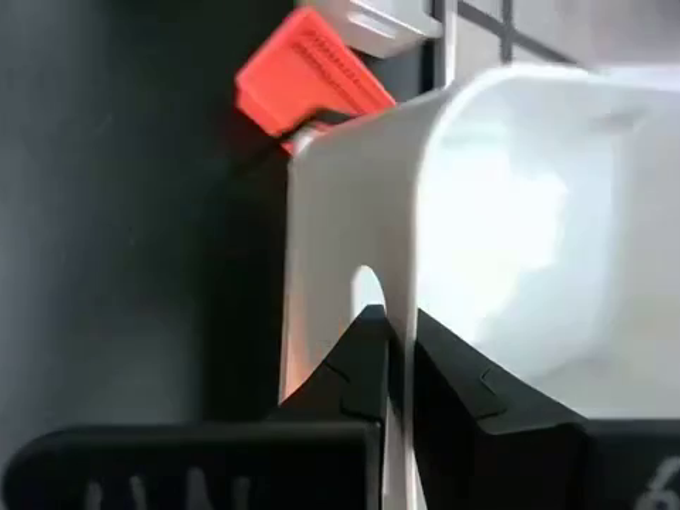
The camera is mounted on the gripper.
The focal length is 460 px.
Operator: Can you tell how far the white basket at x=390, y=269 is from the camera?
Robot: Close to 10 centimeters.
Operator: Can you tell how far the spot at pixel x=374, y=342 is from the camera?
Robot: Close to 8 centimeters.
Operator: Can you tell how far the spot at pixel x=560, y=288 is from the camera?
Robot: Close to 22 centimeters.
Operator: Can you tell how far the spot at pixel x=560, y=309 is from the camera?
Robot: Close to 22 centimeters.
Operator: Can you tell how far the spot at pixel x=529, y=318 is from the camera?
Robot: Close to 21 centimeters.
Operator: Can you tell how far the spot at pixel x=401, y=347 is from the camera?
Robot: Close to 9 centimeters.
